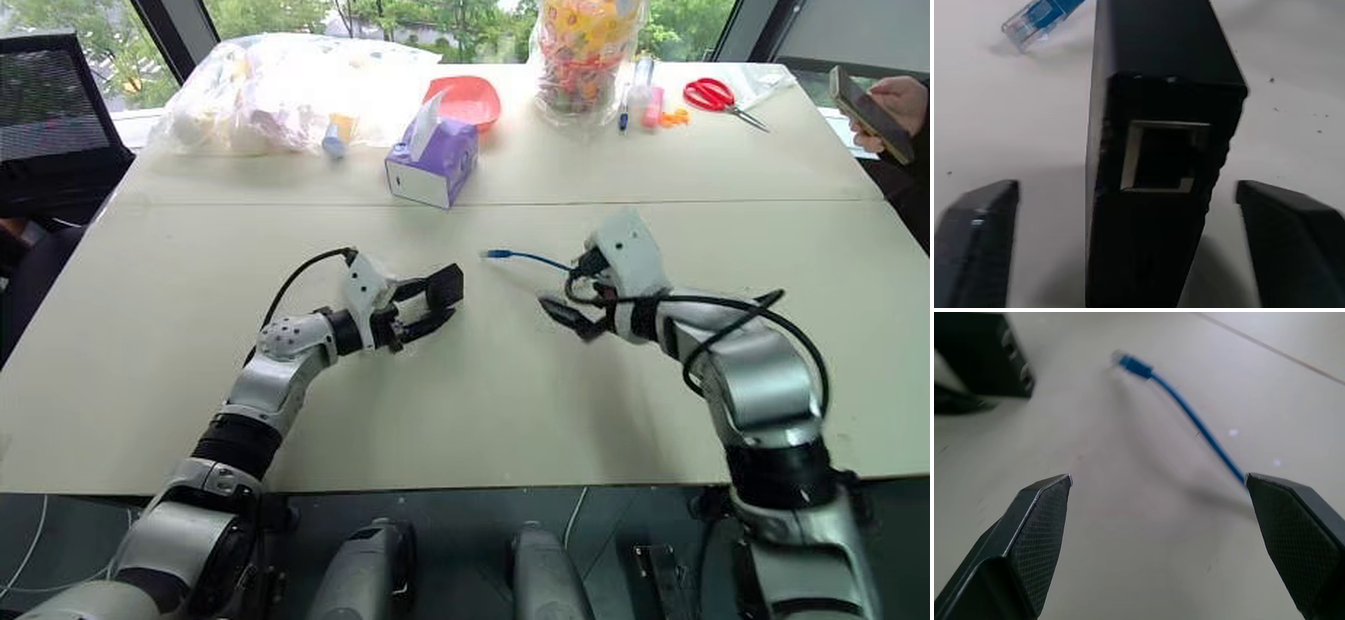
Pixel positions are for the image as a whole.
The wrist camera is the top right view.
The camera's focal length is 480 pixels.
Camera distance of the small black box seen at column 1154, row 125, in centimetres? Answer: 8 centimetres
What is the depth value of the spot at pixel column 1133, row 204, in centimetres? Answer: 9 centimetres
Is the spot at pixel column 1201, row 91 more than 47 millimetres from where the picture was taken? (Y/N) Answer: Y
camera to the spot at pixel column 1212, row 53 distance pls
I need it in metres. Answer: 0.08 metres
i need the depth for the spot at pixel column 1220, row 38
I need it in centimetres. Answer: 8 centimetres
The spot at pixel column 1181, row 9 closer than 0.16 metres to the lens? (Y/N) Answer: Y
